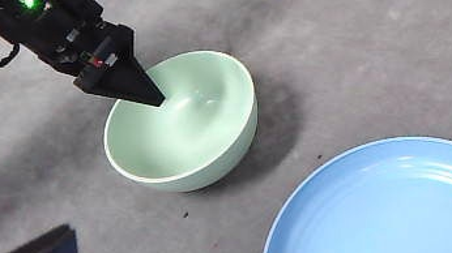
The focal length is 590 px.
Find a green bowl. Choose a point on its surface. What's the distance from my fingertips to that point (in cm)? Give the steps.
Where the fingertips would meet: pixel (297, 242), depth ≈ 12.3 cm
Green bowl: pixel (182, 145), depth ≈ 53.7 cm
Ahead = object depth − fingertip depth = 53.7 − 12.3 = 41.4 cm
Right of the fingertips ≈ -10.2 cm
Down from the fingertips ≈ 1.1 cm
Distance = √(ahead² + right² + down²) = √(41.4² + (-10.2)² + 1.1²) = 42.7 cm
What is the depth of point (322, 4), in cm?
60.3
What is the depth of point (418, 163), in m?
0.442
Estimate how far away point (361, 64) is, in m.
0.538
